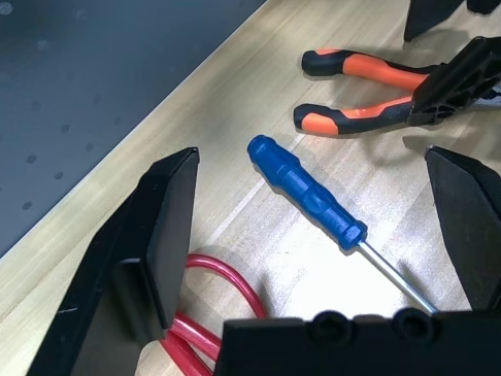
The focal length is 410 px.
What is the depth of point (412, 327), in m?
0.06
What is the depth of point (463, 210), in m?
0.10
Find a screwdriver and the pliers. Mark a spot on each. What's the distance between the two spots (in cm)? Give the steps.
Screwdriver: pixel (279, 165), depth ≈ 23.7 cm
Pliers: pixel (316, 118), depth ≈ 25.9 cm
Offset across the image ≈ 3.6 cm
Depth offset = 25.9 - 23.7 = 2.2 cm
Distance = sqrt(offset across the image^2 + depth offset^2) = sqrt(3.6^2 + 2.2^2) = 4.2 cm
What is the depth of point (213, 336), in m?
0.20
